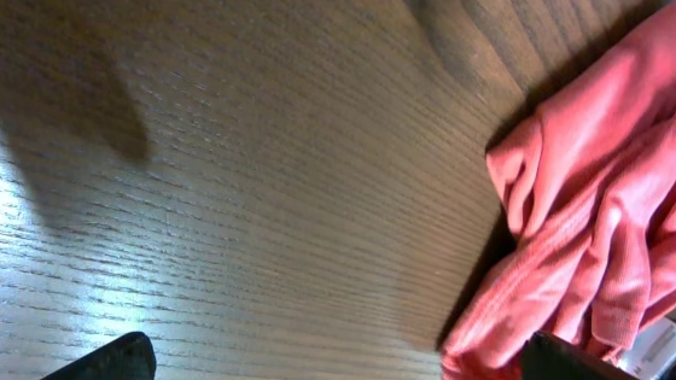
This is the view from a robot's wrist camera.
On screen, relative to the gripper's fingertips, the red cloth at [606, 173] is higher.
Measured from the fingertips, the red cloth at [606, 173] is 0.180 m away.
